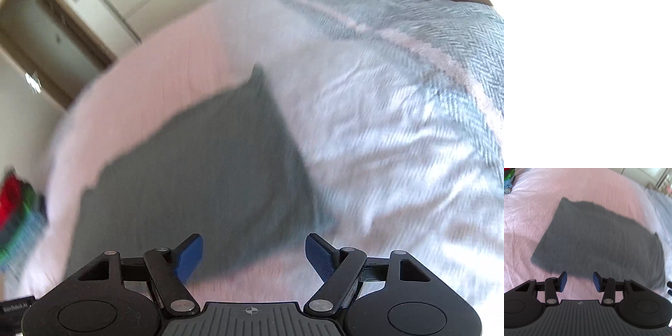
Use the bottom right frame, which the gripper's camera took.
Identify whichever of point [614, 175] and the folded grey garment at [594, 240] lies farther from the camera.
point [614, 175]
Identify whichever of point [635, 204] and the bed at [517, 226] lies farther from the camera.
point [635, 204]
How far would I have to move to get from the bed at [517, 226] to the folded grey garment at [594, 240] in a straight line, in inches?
9.3 inches
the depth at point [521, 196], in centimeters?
29.1 centimeters
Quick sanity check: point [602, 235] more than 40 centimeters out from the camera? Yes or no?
no
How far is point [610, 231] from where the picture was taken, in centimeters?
31.2 centimeters
